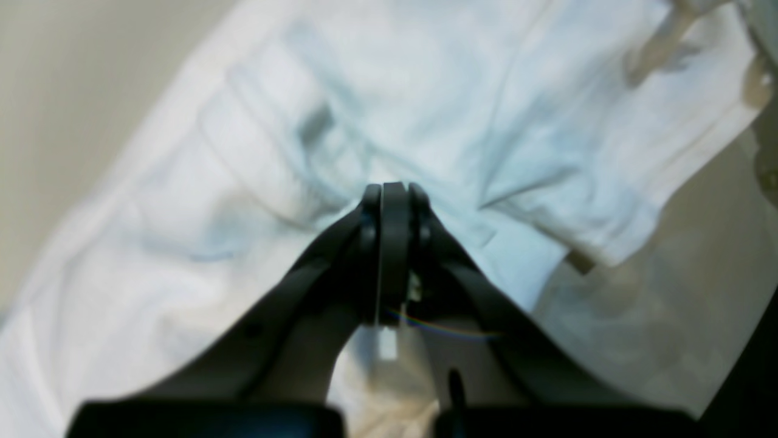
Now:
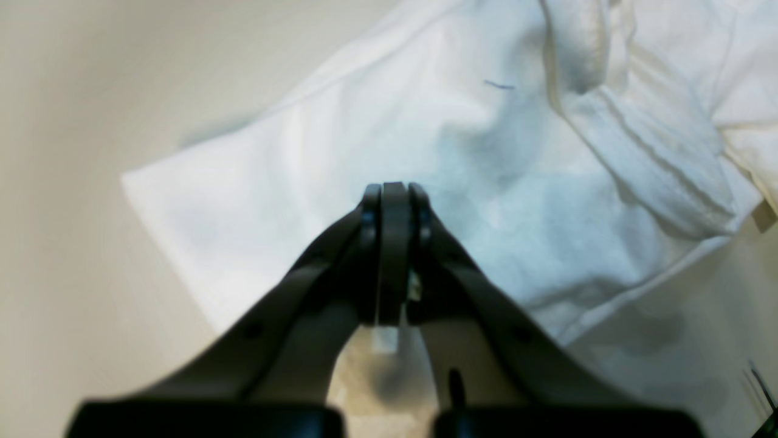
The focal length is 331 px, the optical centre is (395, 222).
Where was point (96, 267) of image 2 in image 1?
out of view
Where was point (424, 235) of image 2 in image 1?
on the gripper
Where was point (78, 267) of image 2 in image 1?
out of view
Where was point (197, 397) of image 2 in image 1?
on the gripper
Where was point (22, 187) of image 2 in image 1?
out of view
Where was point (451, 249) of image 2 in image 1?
on the gripper
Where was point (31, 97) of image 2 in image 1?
out of view
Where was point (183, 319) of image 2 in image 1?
out of view
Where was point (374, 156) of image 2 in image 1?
[155, 335]
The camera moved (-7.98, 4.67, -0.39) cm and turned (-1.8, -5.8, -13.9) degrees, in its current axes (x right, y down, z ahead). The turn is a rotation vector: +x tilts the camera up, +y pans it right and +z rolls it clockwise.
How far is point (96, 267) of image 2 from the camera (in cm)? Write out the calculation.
Match in image 1: out of view, so can't triangulate
Depth ≈ 15.0 cm
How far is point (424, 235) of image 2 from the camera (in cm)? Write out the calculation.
Match in image 1: it moves with the camera, so can't triangulate
Depth ≈ 9.4 cm
